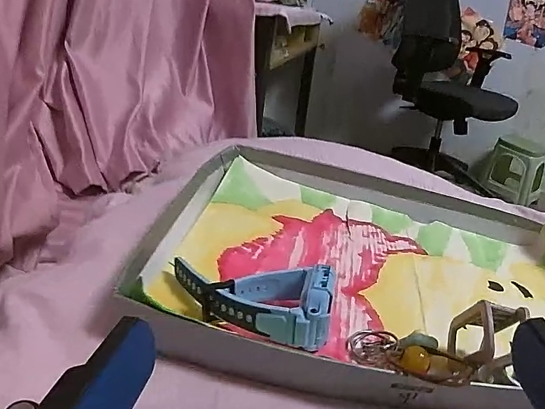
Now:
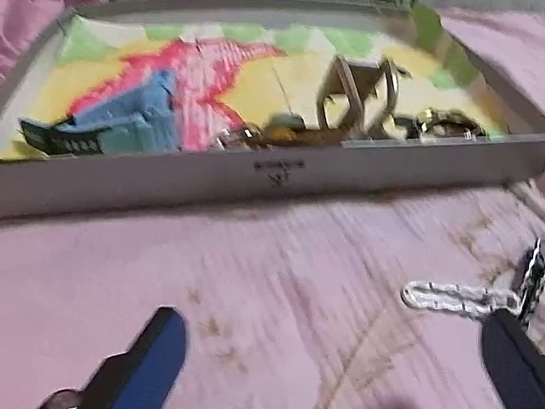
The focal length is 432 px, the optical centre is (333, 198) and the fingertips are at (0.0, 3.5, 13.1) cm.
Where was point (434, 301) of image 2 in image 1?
out of view
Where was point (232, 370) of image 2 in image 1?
out of view
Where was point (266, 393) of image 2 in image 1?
out of view
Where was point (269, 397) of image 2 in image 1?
out of view
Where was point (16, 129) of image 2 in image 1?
[169, 261]
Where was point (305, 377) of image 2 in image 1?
out of view
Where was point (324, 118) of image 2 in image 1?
[454, 342]
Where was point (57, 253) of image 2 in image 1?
[195, 407]
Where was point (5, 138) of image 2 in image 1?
[156, 267]
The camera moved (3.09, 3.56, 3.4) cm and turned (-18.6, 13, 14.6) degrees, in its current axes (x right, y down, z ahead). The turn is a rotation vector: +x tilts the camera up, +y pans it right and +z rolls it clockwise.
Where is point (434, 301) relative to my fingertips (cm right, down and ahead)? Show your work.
Match in image 1: out of view, so can't triangulate
Estimated depth ≈ 17.3 cm
Right of the camera ≈ 4.2 cm
Down from the camera ≈ 4.3 cm
From the fingertips = (right, down, depth) - fingertips = (4.2, 4.3, 17.3) - (0.0, 3.5, 13.1) = (4.2, 0.8, 4.2) cm
Is that point where the fingertips would close? no
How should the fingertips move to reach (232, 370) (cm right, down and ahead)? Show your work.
Match in image 1: out of view, so can't triangulate
Estimated depth ≈ 13.2 cm
Right of the camera ≈ -3.3 cm
Down from the camera ≈ 5.7 cm
From the fingertips = (right, down, depth) - fingertips = (-3.3, 5.7, 13.2) - (0.0, 3.5, 13.1) = (-3.3, 2.2, 0.1) cm
Is that point where the fingertips would close? no
